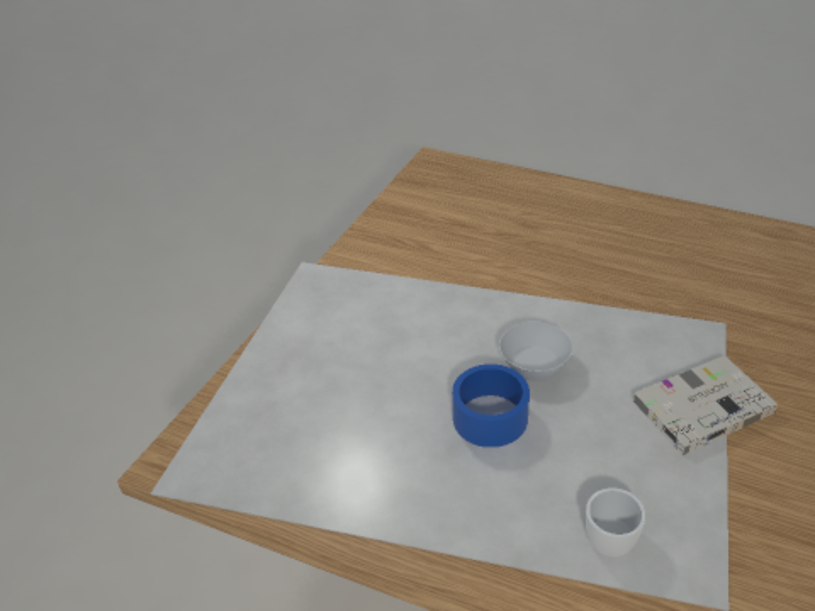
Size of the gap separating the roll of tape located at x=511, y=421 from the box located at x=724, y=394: 0.136 m
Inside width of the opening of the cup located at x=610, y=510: 0.054 m
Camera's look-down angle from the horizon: 40°
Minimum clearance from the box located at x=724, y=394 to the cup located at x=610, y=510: 0.117 m
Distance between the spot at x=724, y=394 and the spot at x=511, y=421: 0.275 m
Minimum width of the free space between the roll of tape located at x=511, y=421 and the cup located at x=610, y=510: 0.134 m
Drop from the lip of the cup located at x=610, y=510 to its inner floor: 0.040 m
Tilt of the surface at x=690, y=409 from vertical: 90°
